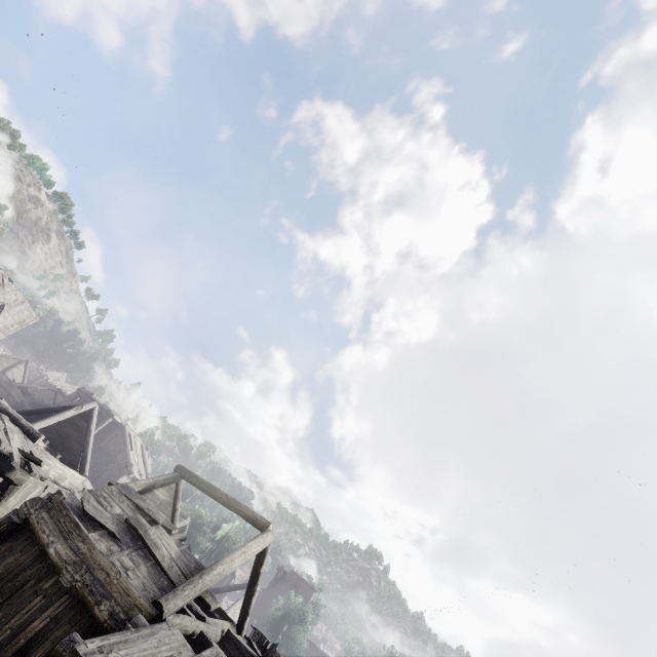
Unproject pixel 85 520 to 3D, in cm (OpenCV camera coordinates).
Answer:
(-662, 525, 896)

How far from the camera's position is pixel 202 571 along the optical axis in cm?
886

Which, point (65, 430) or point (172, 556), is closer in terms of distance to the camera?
point (172, 556)

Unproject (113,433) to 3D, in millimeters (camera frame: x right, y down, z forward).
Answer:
(-24039, 11761, 36719)

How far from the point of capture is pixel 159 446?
75.9 m

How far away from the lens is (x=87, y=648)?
5.20 metres

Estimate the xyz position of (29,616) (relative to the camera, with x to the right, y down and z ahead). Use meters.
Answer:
(-6.61, 6.37, 7.26)

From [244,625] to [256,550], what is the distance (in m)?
5.10

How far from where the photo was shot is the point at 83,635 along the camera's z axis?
7039mm

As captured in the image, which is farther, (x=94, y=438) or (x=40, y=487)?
(x=94, y=438)

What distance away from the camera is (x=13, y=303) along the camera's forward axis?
29.2 meters

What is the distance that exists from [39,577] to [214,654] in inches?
181

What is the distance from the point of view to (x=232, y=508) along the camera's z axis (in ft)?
41.7

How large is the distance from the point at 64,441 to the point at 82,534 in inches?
608

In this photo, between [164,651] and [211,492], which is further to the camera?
[211,492]

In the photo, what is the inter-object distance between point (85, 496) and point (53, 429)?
15.6m

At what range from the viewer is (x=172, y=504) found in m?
14.2

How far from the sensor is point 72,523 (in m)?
8.61

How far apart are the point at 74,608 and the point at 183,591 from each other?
226 cm

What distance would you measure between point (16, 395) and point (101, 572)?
41803 mm

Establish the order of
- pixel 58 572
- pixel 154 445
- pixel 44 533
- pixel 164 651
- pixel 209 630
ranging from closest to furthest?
pixel 164 651
pixel 58 572
pixel 44 533
pixel 209 630
pixel 154 445

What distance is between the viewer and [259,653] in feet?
39.0

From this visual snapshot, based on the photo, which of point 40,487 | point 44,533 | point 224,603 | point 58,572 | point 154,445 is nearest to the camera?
point 58,572
